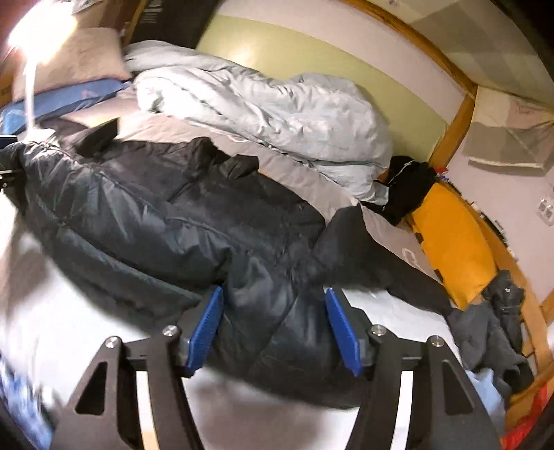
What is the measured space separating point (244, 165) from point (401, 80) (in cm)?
100.1

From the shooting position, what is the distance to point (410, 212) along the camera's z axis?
781mm

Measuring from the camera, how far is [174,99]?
59.2 cm

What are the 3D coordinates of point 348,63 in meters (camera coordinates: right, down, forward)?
(0.352, -0.833, 0.750)

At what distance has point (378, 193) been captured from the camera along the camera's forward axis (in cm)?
69.7

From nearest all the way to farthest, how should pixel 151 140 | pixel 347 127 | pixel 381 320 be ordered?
pixel 381 320
pixel 151 140
pixel 347 127

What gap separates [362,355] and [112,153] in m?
0.525

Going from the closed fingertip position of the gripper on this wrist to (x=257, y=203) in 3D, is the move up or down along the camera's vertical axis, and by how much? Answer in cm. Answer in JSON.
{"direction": "up", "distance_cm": 9.4}

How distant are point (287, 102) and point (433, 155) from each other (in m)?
0.901

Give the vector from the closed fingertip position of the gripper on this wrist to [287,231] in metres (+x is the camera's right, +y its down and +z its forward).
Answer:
(0.019, -0.041, 0.241)

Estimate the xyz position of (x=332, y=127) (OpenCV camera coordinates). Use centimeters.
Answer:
(18.4, -34.5, 61.7)

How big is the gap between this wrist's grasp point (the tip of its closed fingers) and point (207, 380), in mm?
132

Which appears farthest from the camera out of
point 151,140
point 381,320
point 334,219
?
point 151,140

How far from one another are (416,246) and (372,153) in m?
0.362

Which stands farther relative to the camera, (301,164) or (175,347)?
(301,164)

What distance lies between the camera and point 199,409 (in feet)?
0.464

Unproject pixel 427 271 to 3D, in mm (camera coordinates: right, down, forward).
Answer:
(478, 118, 545)

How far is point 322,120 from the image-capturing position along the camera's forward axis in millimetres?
628

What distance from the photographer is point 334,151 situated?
2.111ft

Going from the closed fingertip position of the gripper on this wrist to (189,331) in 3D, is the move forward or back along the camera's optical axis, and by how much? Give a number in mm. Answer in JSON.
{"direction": "back", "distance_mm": 52}

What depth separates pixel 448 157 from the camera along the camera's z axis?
2.846 ft

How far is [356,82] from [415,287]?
963 millimetres

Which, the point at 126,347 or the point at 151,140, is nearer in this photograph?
the point at 126,347

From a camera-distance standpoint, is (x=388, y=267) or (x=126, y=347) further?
(x=388, y=267)

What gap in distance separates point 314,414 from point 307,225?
31.7cm

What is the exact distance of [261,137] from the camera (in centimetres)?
66.7

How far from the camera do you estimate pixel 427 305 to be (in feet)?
1.232
